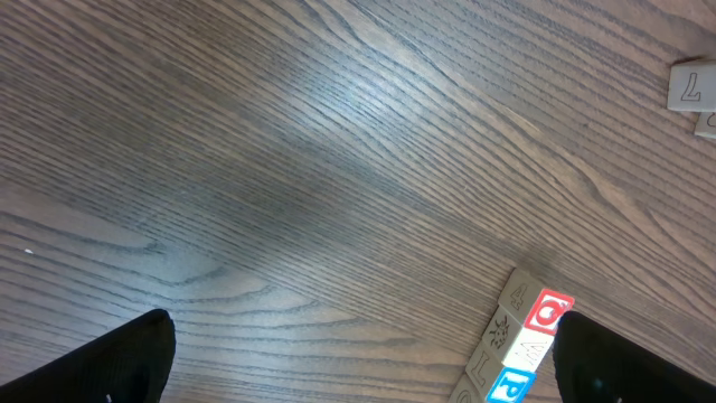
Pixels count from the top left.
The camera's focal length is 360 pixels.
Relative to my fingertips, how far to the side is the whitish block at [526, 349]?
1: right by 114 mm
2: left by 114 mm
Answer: 1
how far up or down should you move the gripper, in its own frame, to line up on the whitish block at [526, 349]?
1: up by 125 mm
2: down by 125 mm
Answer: 2
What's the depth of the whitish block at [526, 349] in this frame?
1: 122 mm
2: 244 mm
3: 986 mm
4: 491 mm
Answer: 2
